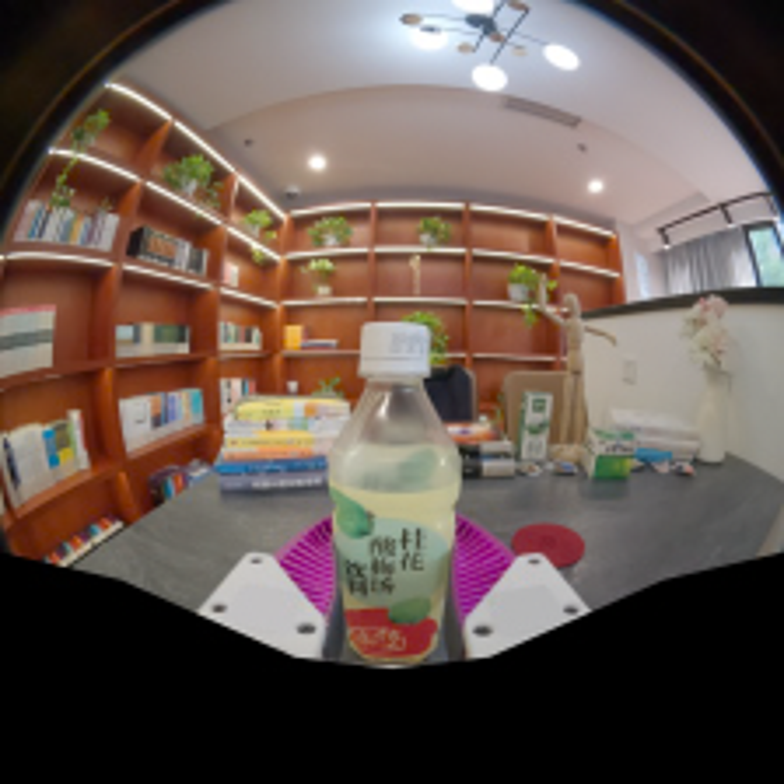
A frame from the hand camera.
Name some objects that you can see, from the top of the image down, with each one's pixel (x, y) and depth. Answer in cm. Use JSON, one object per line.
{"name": "green potted plant", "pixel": [330, 232], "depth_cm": 233.1}
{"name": "green potted plant", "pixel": [432, 232], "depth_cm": 229.9}
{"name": "green potted plant", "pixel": [320, 271], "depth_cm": 244.1}
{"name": "green potted plant", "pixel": [523, 281], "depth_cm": 218.7}
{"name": "white vase", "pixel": [516, 292], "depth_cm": 223.3}
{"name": "green potted plant", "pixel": [439, 351], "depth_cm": 239.2}
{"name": "chair", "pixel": [516, 383], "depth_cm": 110.6}
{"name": "chair", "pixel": [453, 390], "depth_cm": 111.7}
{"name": "wooden mannequin figure", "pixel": [575, 404], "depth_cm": 51.5}
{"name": "green and white carton", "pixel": [533, 421], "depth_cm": 52.3}
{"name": "book", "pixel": [281, 481], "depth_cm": 41.3}
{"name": "red round coaster", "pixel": [558, 544], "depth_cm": 26.0}

